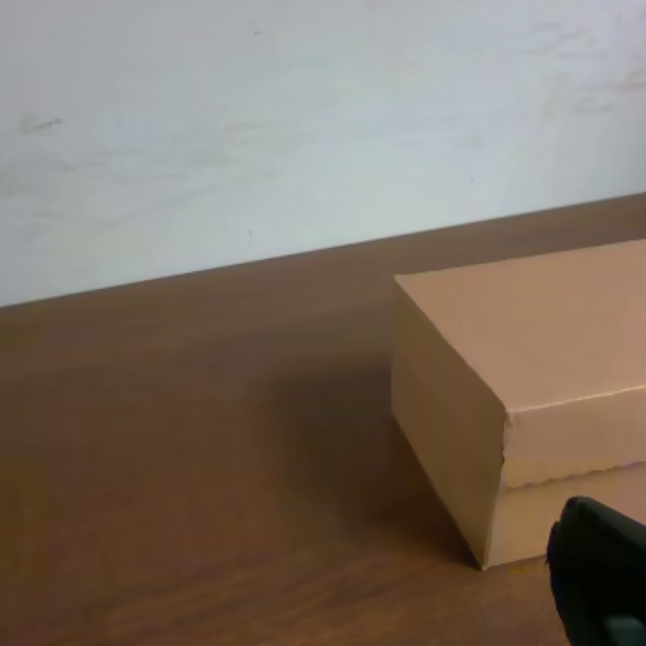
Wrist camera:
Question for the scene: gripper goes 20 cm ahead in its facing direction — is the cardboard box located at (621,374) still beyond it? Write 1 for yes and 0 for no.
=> 0
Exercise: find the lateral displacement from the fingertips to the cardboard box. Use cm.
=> Right by 14.8 cm.
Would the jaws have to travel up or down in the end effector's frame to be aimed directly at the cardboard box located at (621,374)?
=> Down.
